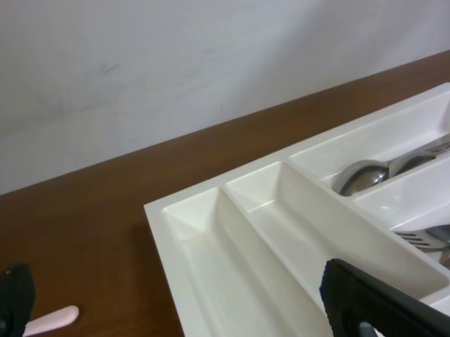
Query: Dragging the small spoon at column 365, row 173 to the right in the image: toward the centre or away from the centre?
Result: Away from the centre.
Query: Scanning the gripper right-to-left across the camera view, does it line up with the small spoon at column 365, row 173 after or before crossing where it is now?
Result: Before.
